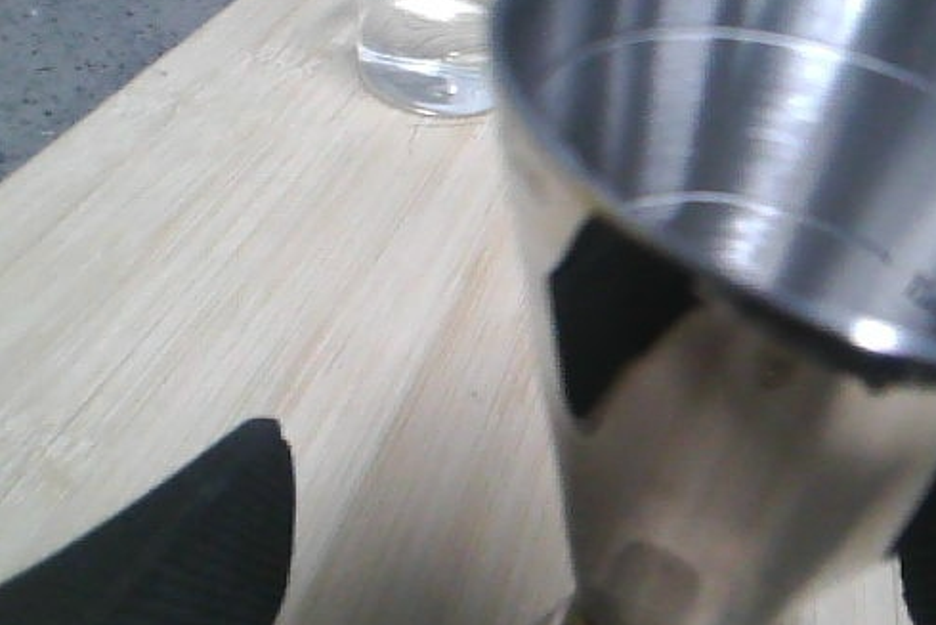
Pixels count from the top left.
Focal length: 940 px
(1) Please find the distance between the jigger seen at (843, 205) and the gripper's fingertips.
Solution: About 0.055 m.
